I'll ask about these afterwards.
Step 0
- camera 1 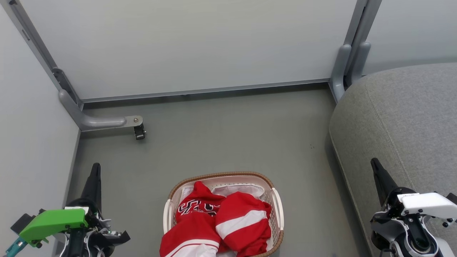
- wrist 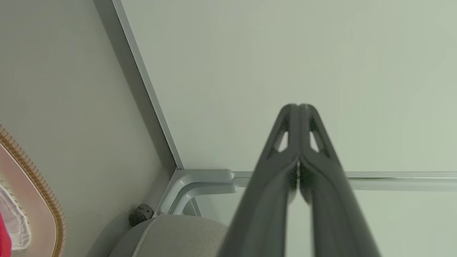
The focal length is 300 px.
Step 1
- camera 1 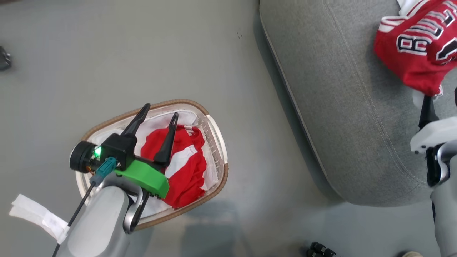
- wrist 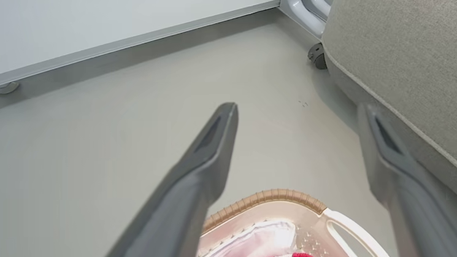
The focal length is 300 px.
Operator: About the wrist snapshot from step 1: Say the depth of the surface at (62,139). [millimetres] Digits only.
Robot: 533
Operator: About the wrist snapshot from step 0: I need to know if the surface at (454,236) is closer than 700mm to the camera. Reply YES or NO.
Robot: NO.
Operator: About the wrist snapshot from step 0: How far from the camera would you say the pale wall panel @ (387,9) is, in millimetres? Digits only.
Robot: 533
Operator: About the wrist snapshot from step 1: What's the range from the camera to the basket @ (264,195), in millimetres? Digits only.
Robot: 312
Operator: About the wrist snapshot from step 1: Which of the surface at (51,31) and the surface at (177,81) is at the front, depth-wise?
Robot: surface at (51,31)
